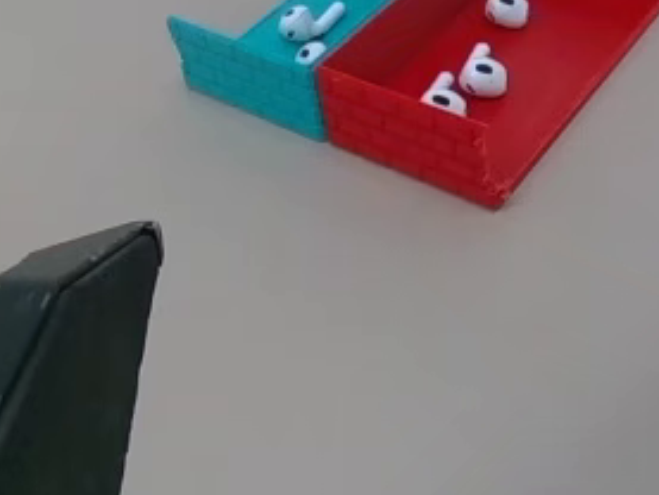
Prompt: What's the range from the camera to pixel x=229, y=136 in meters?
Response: About 0.349 m.

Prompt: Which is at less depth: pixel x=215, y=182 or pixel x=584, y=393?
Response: Pixel x=584, y=393.

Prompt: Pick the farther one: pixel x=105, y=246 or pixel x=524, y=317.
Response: Pixel x=524, y=317.

